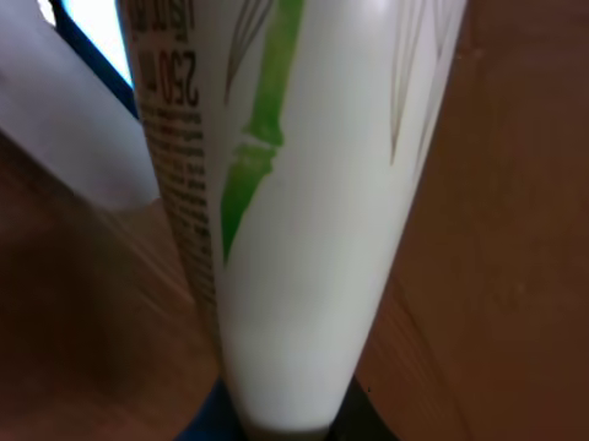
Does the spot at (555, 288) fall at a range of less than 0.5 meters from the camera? yes
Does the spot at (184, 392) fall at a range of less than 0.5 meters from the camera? yes
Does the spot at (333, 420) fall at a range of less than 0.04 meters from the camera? no
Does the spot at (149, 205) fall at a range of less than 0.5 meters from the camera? yes
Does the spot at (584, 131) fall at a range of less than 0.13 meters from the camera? no
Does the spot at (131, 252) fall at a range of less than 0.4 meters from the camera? yes
